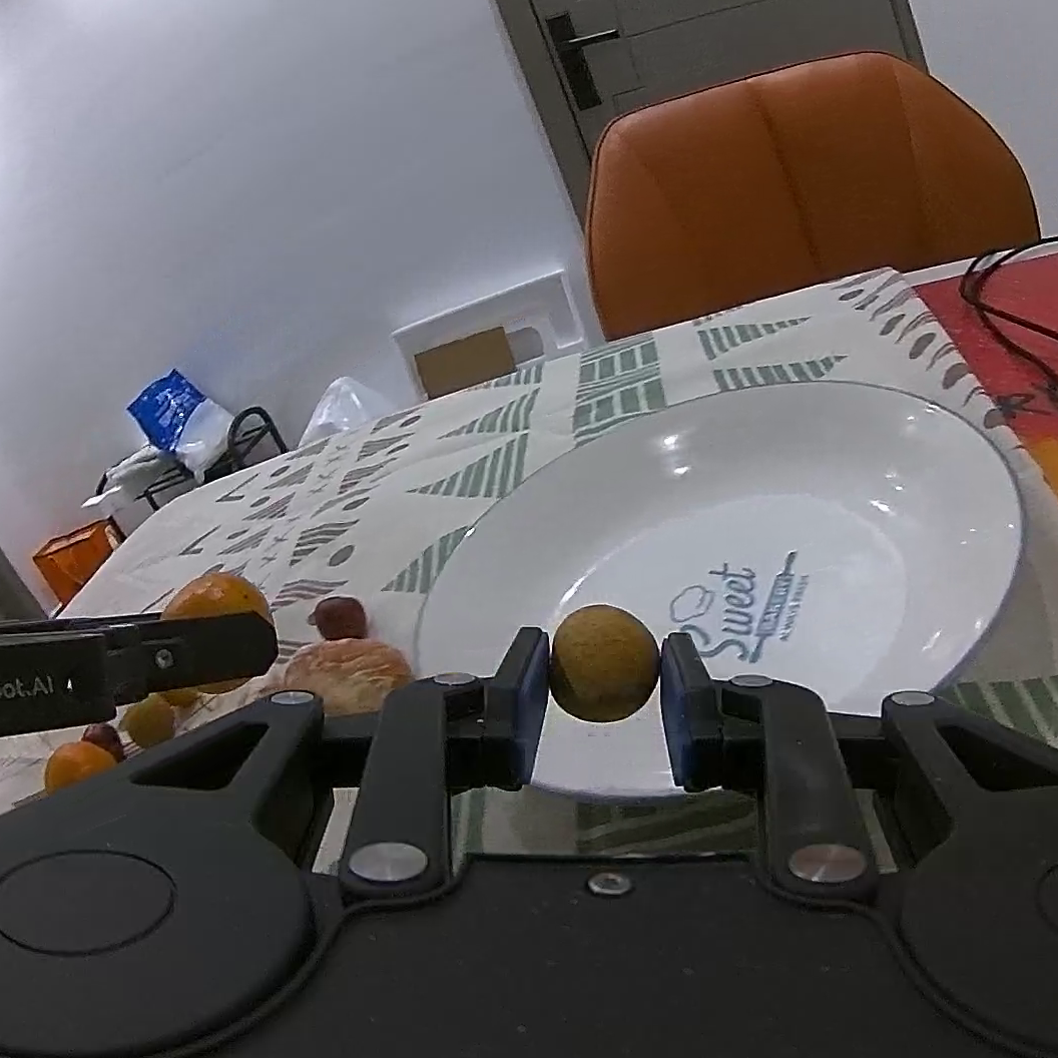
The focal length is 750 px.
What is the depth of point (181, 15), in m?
1.428
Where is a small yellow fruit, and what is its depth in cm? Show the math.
Location: (601, 658)
Opposite edges: (599, 722), (610, 606)
Size in pixels = √((610 − 599)² + (722 − 606)²) = 117 px
Actual size ≈ 2.1 cm
Distance from the camera = focal length × actual size ÷ size in pixels = 750 × 2.1 ÷ 117 = 13.5 cm
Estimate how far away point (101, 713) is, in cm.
12.9
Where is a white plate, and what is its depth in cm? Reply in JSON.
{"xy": [830, 536], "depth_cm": 27.2}
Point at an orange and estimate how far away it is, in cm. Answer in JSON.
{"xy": [78, 758], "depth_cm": 25.4}
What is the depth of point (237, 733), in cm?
7.8
